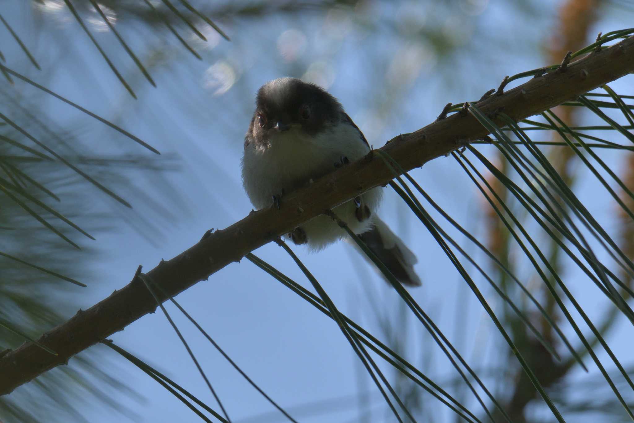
- From the camera's point of view, is the bird more than 20 in away?
- nope
- Depth reading at the spot at pixel [39, 361], in inches?
- 8.8 in
- Distance between the spot at pixel [37, 252] and the bird at [308, 155] please
Use inches.
- 4.0 in
- What's the camera's distance to the spot at pixel [631, 174], in inches?
- 11.6 in
- what depth is the spot at pixel [566, 92] at
Use inches.
- 8.5 in
- please estimate depth for the spot at pixel [37, 252]
Use inches.
- 10.2 in
- How far is the spot at pixel [39, 361] to the spot at pixel [631, 174], in inches?
- 7.4 in
